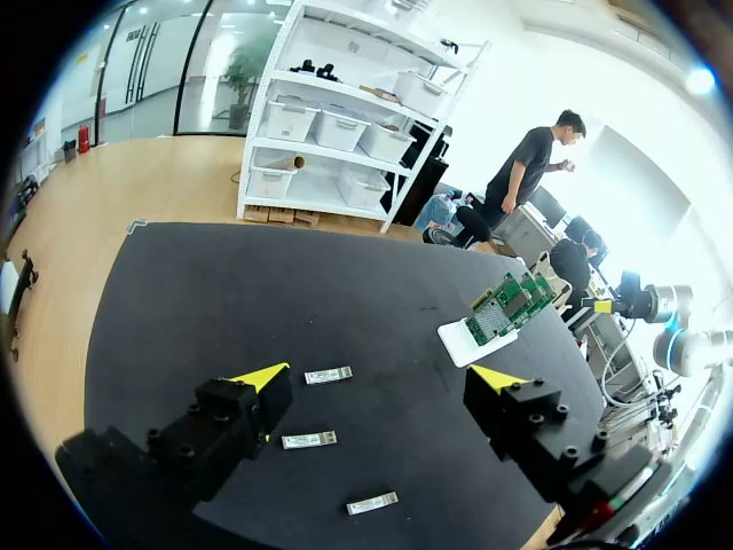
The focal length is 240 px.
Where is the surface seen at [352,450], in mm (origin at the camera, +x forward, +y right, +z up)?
(216, -28, -188)

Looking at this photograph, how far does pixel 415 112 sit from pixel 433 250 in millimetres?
1163

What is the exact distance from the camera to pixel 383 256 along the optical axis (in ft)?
1.56

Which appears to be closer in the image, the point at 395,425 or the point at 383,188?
the point at 395,425

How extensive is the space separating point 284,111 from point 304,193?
2.123 ft

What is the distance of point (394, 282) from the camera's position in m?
0.44

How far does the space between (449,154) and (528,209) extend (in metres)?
1.23

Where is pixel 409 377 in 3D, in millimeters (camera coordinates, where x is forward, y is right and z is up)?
(314, 44, -135)

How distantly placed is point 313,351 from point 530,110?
122.39 inches

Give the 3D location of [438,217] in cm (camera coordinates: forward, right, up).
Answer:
(214.1, 56.3, 58.5)

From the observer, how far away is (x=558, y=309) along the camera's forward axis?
1683 millimetres

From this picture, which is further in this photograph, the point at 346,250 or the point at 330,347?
the point at 346,250

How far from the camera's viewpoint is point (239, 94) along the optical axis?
194.0cm

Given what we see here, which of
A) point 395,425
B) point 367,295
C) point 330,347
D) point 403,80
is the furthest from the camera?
point 403,80

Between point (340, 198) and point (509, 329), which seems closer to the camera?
point (509, 329)

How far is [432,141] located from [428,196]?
2.141 feet

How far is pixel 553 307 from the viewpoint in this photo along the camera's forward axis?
0.72 meters

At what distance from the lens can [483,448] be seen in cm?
26.8

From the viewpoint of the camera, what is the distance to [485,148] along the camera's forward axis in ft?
7.04

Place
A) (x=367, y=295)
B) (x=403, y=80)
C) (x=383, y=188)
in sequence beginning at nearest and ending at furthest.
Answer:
(x=367, y=295)
(x=403, y=80)
(x=383, y=188)

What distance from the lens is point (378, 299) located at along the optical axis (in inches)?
15.35

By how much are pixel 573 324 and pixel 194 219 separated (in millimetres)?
3479

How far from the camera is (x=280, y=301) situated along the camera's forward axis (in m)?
0.31
